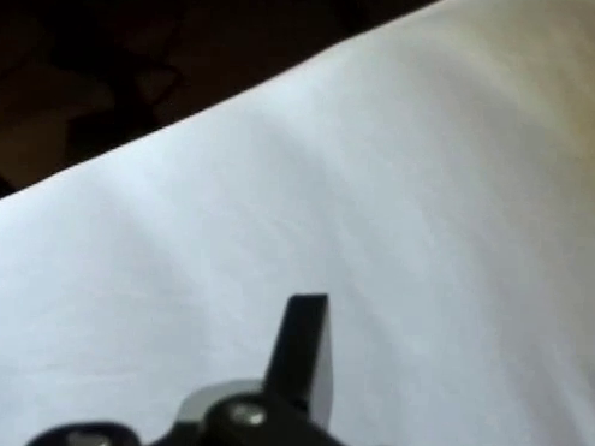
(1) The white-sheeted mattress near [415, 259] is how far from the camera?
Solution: About 10.3 in
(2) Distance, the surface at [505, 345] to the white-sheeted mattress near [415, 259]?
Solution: About 1.5 in
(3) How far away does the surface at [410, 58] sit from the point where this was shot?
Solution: About 11.8 in
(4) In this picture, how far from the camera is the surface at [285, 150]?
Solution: About 11.5 in
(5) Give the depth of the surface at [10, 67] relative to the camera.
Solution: About 57.9 in
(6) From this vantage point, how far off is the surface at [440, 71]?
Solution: About 11.5 in
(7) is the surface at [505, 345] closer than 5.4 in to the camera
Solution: No
